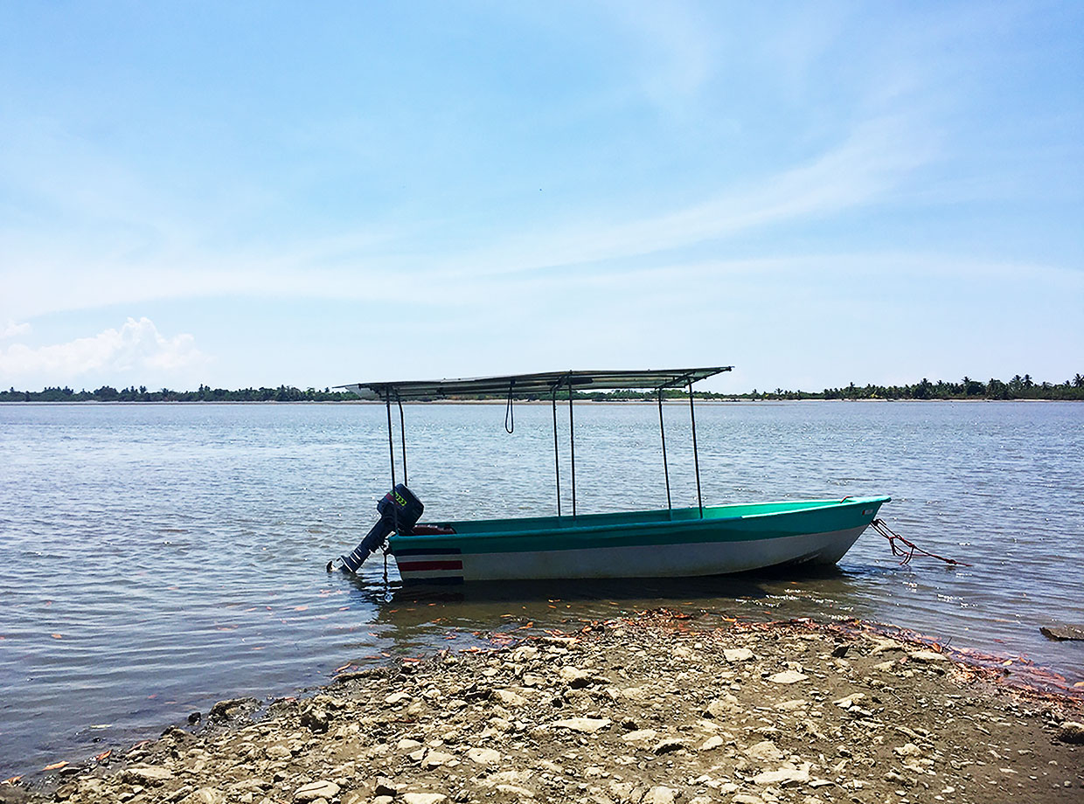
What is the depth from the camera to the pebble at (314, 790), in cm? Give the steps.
Edge pixels: (293, 794), (340, 788)
True size parallel to the image plane ≈ 32.2 cm
Size in the image = √((340 − 293)² + (794 − 788)²) = 47 px
Focal length ≈ 770 px
Distance from the camera = focal length × true size ÷ size in the image = 770 × 32.2 ÷ 47 = 527.5 cm
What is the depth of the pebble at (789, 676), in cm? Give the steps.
Edge pixels: (767, 679), (807, 676)
True size parallel to the image plane ≈ 38.7 cm
Size in the image = √((807 − 767)² + (679 − 676)²) = 40 px
Distance from the camera = focal length × true size ÷ size in the image = 770 × 38.7 ÷ 40 = 745.0 cm
